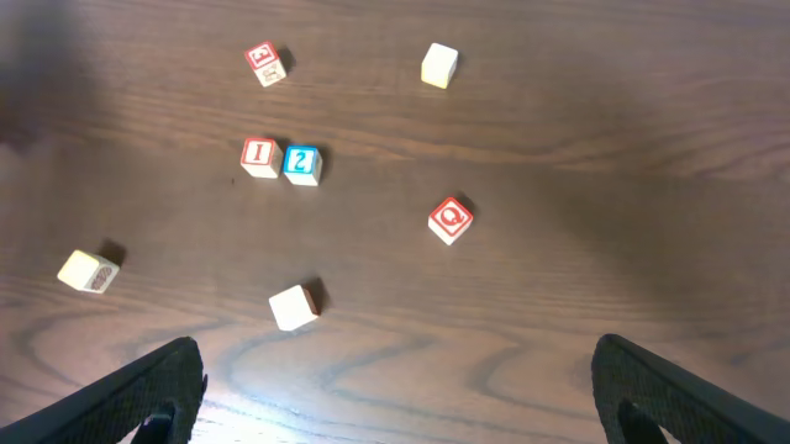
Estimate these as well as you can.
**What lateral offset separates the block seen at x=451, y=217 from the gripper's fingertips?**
54mm right.

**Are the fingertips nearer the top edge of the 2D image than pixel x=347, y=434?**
Yes.

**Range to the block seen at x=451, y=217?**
About 373mm.

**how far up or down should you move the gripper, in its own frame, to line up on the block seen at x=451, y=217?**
82mm down.

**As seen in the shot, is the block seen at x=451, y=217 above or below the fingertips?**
Above.

